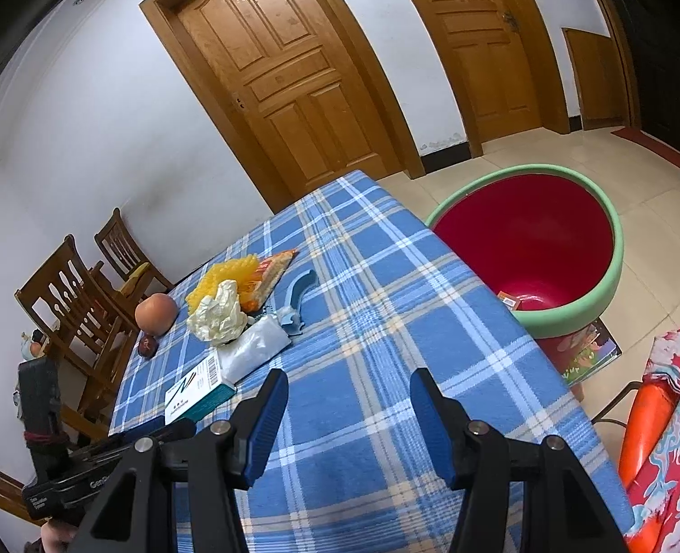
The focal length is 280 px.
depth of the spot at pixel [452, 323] Approximately 7.1 inches
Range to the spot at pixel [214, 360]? Approximately 9.3 inches
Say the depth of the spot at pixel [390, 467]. Approximately 5.0 inches
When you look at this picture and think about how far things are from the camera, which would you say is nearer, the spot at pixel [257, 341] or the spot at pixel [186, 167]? The spot at pixel [257, 341]
